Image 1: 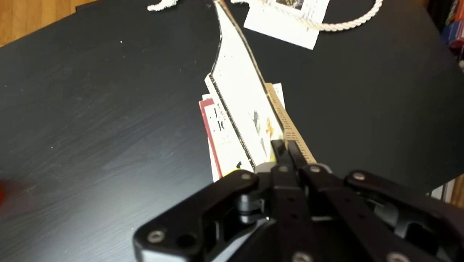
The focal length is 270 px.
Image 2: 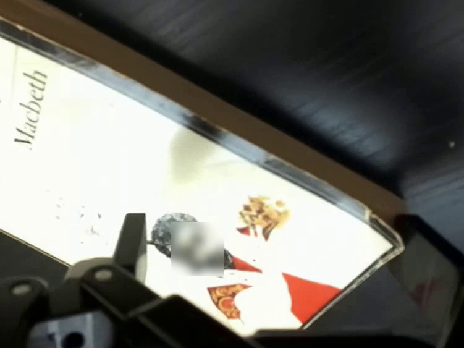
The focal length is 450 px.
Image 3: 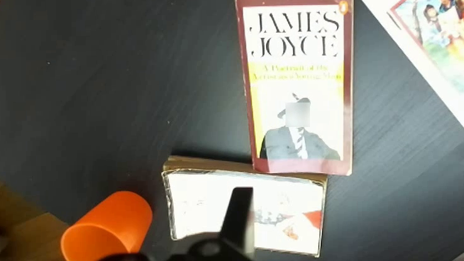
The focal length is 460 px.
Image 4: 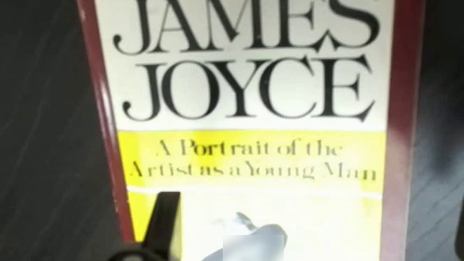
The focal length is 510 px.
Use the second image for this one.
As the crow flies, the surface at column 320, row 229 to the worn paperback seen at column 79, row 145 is 9.3cm.
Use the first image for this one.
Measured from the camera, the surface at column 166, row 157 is 44.6cm away.
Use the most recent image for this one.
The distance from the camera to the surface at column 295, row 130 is 17.2cm.
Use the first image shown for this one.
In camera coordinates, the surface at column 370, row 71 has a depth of 46.3cm.
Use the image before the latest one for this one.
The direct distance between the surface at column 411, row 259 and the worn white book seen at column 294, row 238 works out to 14.0cm.
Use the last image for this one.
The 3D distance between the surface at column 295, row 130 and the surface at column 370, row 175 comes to 3.0cm.
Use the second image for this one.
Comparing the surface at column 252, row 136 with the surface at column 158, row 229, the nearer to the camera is the surface at column 252, row 136.
